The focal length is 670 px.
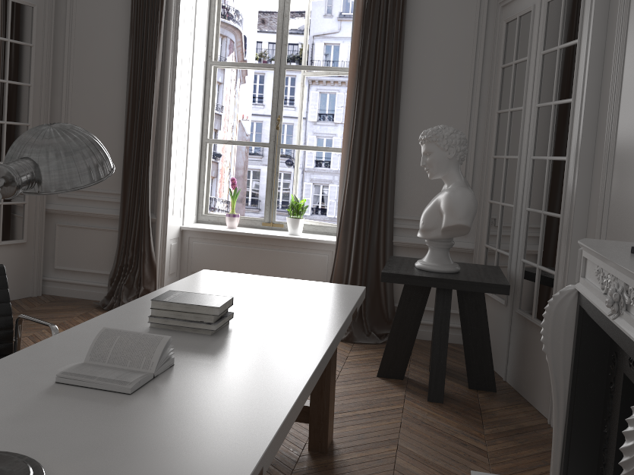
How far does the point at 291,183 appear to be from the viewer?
30.1 ft

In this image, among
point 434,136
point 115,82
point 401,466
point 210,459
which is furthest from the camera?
point 115,82

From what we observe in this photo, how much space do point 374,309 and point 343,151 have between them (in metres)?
1.29

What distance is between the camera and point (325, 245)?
19.5 ft

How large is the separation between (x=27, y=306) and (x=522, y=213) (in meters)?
3.98

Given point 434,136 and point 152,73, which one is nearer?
point 434,136

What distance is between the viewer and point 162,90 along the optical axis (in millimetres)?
5670

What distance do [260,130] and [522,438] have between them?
20.7ft

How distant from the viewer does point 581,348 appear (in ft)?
9.16

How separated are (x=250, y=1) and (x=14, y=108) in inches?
171

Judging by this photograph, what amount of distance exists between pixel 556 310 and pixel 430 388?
1381mm

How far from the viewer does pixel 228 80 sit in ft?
29.6

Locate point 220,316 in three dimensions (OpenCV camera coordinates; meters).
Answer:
(-0.36, 0.29, 2.51)

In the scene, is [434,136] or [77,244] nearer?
[434,136]

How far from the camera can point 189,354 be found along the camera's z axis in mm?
2180

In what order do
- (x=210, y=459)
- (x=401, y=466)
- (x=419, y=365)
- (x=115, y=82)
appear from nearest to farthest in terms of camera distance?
(x=210, y=459) < (x=401, y=466) < (x=419, y=365) < (x=115, y=82)

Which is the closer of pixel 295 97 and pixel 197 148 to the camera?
pixel 197 148

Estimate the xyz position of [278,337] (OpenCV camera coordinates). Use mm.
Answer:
(-141, 362, 2462)

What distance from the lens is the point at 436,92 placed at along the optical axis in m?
5.28

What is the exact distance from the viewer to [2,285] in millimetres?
2507

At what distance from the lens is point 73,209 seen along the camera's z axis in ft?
19.4

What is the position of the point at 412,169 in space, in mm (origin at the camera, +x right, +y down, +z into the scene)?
(769, -547, 5379)

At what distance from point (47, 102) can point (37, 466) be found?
505 centimetres
